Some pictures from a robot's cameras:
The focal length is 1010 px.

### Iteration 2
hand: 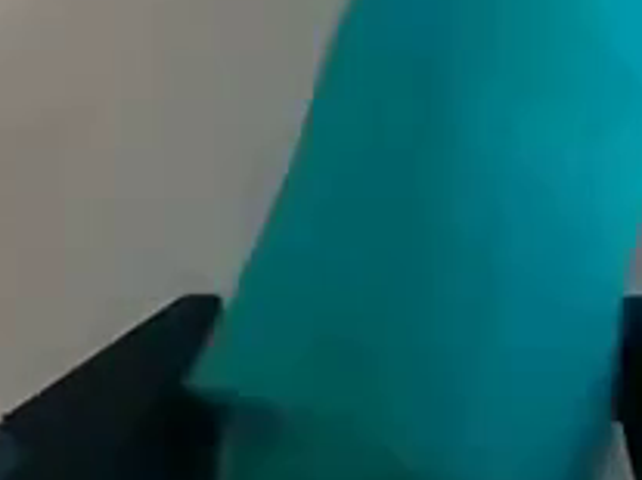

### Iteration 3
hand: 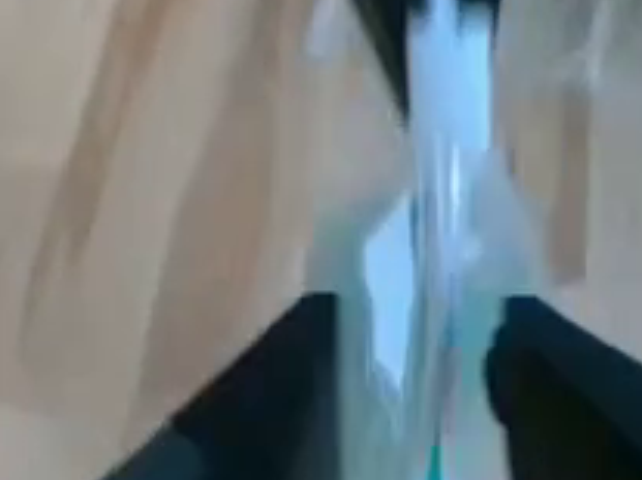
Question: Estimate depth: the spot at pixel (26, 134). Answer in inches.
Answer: The camera is 13.9 inches from the spot at pixel (26, 134).

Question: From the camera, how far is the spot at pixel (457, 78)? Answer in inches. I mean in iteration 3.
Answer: I'd say 4.5 inches.

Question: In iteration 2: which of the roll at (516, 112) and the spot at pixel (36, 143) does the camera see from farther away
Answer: The spot at pixel (36, 143) is further away.

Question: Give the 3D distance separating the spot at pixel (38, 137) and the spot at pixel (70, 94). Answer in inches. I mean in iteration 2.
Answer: My estimate is 0.3 inches.

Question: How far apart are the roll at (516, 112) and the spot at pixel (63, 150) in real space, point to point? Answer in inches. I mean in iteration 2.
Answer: Close to 2.3 inches.

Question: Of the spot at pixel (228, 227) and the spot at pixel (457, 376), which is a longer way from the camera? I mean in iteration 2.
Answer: It would be the spot at pixel (228, 227).

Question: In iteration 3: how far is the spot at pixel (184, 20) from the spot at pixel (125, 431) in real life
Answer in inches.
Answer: 6.0 inches

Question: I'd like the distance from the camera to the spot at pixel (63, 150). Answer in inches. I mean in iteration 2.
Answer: Roughly 4.9 inches.

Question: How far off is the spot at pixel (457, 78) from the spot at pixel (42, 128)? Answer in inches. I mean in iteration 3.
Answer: Estimated: 10.5 inches.

